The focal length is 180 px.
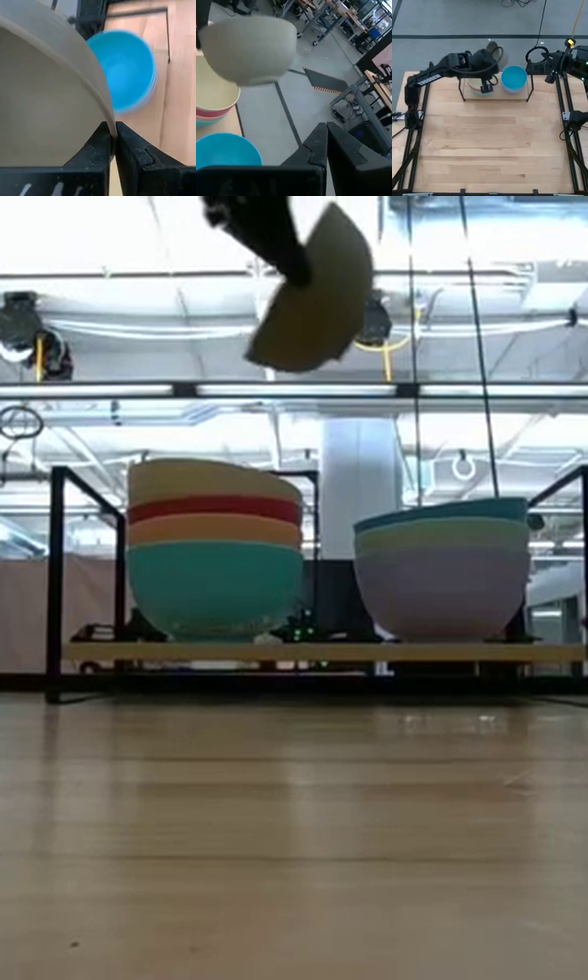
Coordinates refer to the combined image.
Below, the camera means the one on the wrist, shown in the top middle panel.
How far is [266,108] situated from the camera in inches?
76.15

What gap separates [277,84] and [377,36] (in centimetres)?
451.1

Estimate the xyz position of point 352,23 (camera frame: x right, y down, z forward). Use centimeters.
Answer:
(213.9, -273.2, 628.8)

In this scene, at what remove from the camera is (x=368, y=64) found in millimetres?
4610

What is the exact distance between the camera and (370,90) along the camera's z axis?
103.51 inches

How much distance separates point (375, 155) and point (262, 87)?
2.083 m

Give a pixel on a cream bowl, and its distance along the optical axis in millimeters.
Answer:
(201, 81), 469 millimeters

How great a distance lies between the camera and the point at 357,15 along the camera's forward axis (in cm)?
563.2

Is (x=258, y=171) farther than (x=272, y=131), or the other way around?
(x=272, y=131)

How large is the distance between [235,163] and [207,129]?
0.459ft

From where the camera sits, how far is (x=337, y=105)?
9.640 feet

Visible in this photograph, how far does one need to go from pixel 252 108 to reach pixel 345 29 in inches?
234.07

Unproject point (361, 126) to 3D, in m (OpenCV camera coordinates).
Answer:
(0.869, 0.370, 2.210)

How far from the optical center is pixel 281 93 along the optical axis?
7.418 ft

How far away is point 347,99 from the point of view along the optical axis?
2.815 metres

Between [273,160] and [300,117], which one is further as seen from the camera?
[300,117]

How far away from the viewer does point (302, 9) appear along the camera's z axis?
379.9 centimetres

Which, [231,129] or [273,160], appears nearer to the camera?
[231,129]
